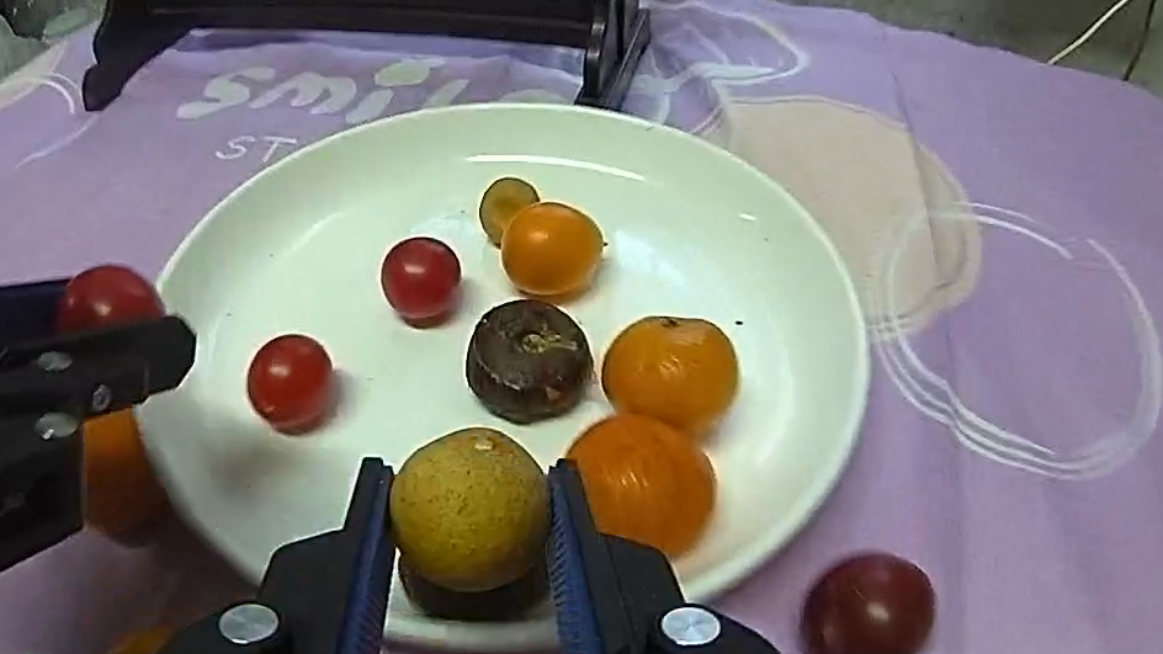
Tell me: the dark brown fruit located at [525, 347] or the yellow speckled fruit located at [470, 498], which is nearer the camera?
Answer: the yellow speckled fruit
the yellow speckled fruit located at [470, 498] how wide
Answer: 2.3cm
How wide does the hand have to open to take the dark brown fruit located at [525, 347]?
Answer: 4.1cm
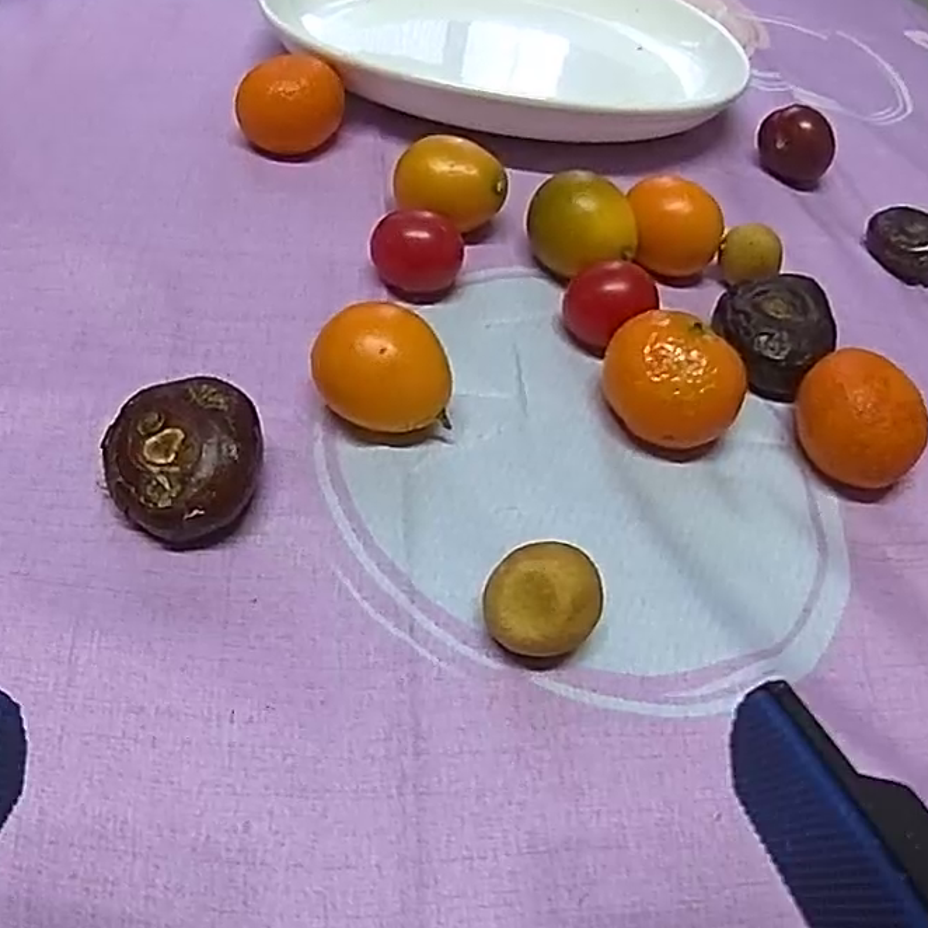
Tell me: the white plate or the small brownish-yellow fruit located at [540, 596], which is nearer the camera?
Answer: the small brownish-yellow fruit
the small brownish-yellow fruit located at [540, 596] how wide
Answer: 2.7cm
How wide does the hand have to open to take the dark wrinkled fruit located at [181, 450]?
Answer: 4.1cm
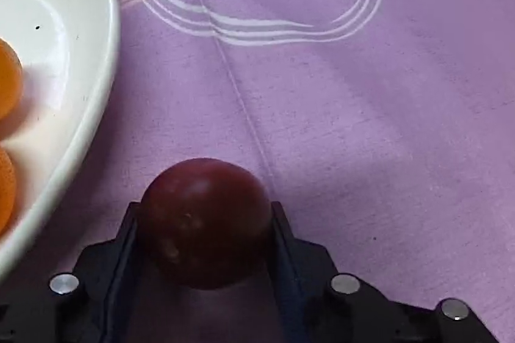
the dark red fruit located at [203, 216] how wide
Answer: 3.7cm
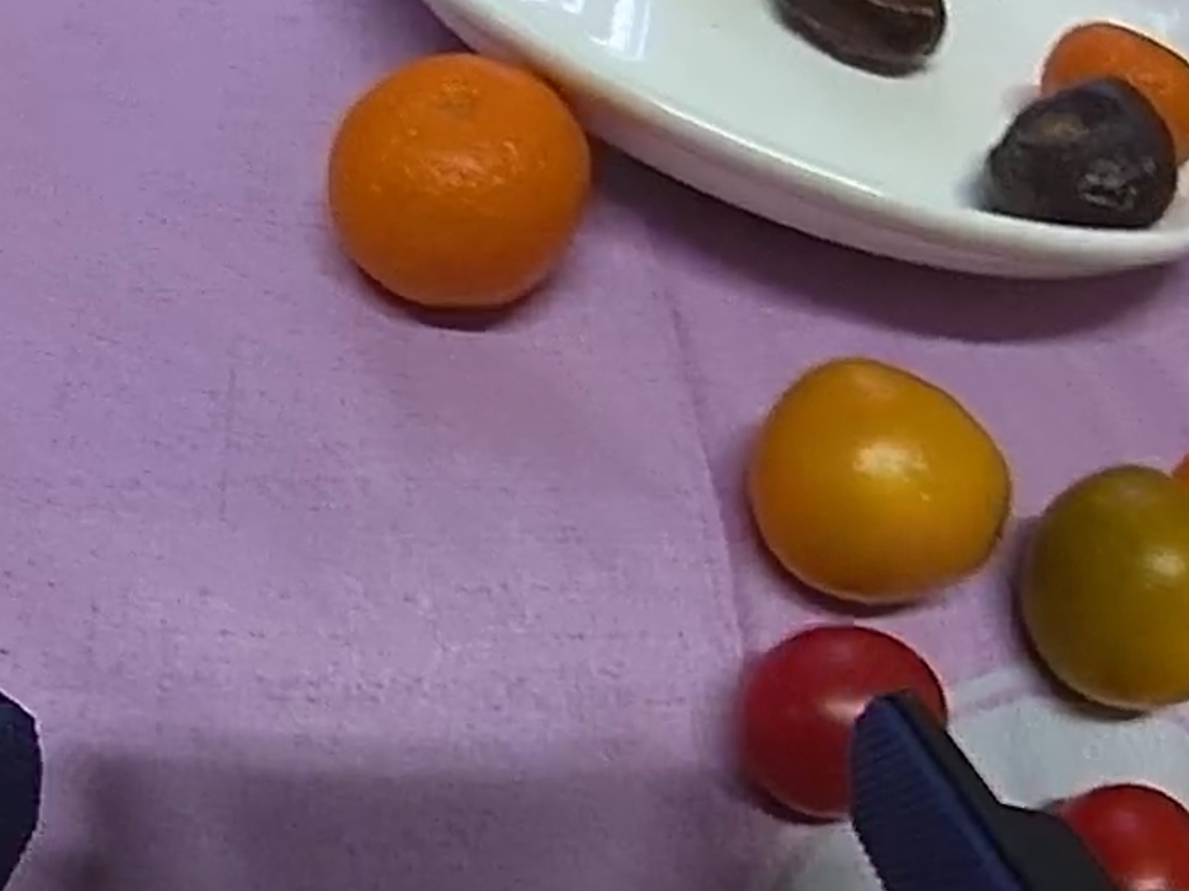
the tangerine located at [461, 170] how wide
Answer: 4.3cm
